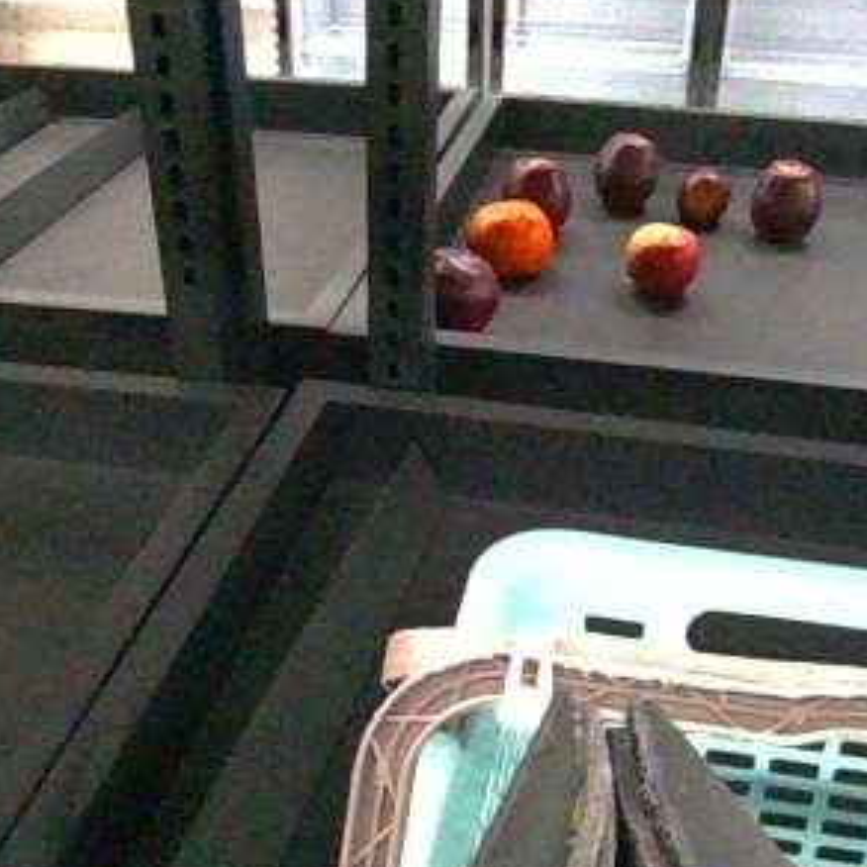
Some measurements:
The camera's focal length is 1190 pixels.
**I'm about to grab the apple at <660, 253>. How wide is it? Answer in a sentence.**
Side to side, the width of the apple at <660, 253> is about 3.0 inches.

**Give an estimate of the distance between the dark tray at <369, 503> and the apple at <660, 253>. Answer in a sentence.**
From the dark tray at <369, 503> to the apple at <660, 253> it is 19.2 inches.

